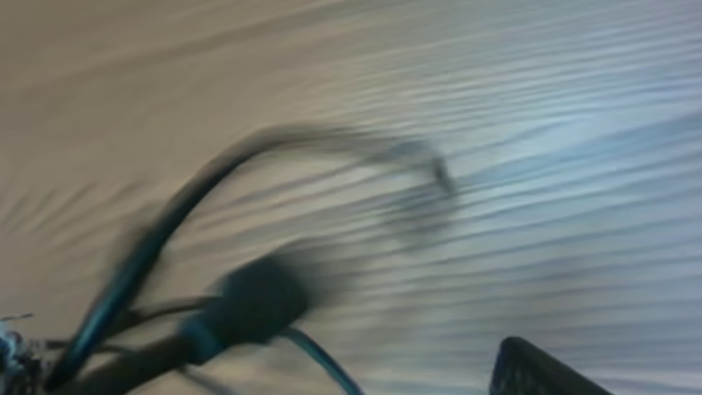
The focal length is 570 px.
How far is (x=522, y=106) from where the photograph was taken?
1.013ft

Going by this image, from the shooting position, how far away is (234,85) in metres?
0.364

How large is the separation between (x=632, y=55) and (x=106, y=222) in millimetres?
336

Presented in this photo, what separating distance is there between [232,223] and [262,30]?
0.126m

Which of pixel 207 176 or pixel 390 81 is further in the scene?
pixel 207 176

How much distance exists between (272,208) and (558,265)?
159 mm

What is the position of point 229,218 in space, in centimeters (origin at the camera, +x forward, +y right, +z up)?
(35.6, -7.8, -1.3)

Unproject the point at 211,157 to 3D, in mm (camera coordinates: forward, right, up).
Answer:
(364, -92, 26)

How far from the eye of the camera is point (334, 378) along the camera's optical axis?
0.327 meters

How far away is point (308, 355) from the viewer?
1.092 feet

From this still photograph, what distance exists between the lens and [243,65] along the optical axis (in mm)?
363

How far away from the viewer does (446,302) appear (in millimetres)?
312

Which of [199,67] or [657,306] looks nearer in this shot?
[657,306]

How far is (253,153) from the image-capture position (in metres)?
0.355

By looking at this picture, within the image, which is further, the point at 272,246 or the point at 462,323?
the point at 272,246

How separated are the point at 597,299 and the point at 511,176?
7.0cm

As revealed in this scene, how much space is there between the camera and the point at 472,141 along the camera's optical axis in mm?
315

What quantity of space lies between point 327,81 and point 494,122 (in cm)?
9.9

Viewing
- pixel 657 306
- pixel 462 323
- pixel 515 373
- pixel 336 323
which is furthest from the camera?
pixel 336 323

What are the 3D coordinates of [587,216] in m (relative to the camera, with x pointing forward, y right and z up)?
(0.295, 0.113, -0.009)

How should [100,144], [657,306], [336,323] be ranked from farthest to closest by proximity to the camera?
1. [100,144]
2. [336,323]
3. [657,306]

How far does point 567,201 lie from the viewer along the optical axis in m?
0.299

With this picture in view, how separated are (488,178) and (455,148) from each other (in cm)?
2.4
